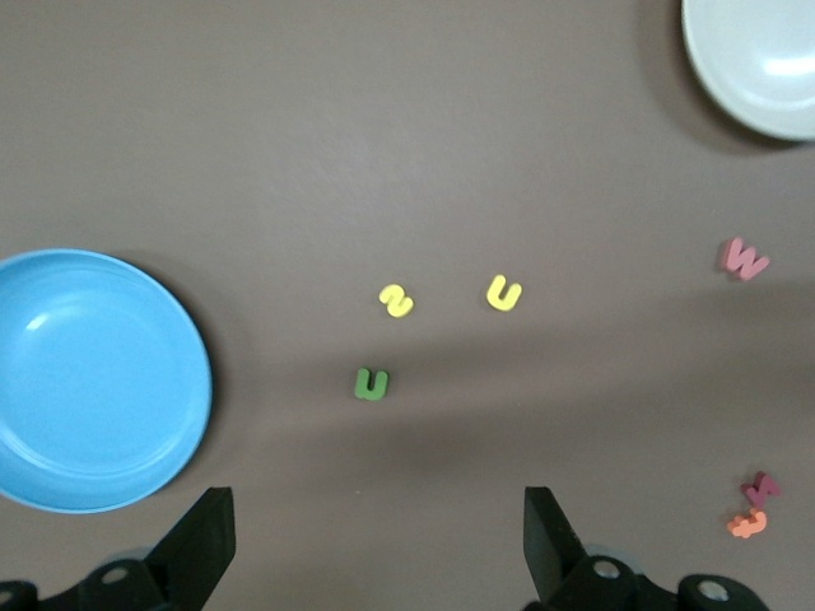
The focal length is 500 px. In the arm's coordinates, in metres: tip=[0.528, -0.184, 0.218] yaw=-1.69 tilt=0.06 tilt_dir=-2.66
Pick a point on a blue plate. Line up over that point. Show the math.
Blue plate: pixel (106, 381)
Going straight down, the gripper lands at: (388, 350)
Offset right in the picture ≈ -0.219 m
Offset up in the picture ≈ -0.017 m
Picture right, in the arm's axes = (cos(yaw), sin(yaw)) = (cos(-1.69), sin(-1.69)) = (-0.119, -0.993)
Picture up, in the arm's axes = (-sin(yaw), cos(yaw)) = (0.993, -0.119)
Move = offset right * picture right + offset up * picture up = -0.219 * (-0.119, -0.993) + (-0.017) * (0.993, -0.119) = (0.009, 0.219) m
Target = tip + move = (0.528, -0.184) + (0.009, 0.219) = (0.537, 0.035) m
Distance to move = sqrt(0.009^2 + 0.219^2) = 0.219 m
Lined up before the move (within 0.02 m)? 0.219 >= 0.02, so no
